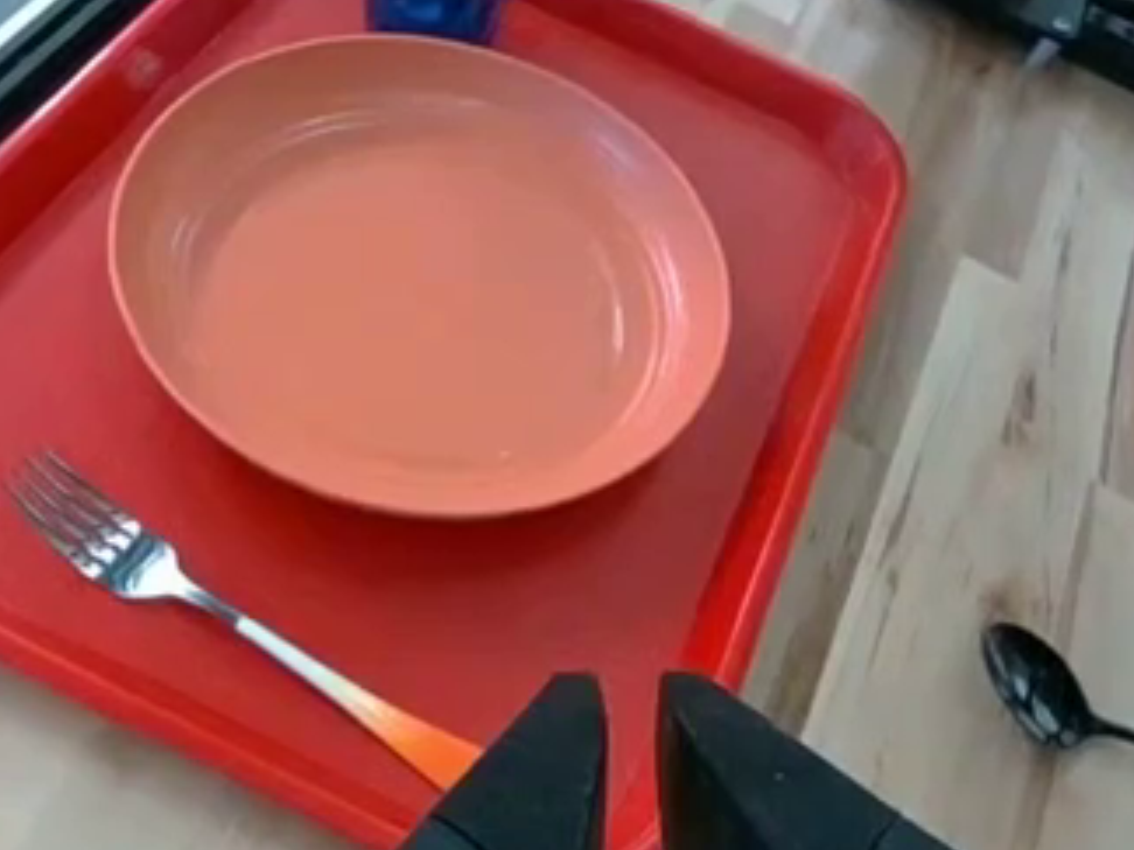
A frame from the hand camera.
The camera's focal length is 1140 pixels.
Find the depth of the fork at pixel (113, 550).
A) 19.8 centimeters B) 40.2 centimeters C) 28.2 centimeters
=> B
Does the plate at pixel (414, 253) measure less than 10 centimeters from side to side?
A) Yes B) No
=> B
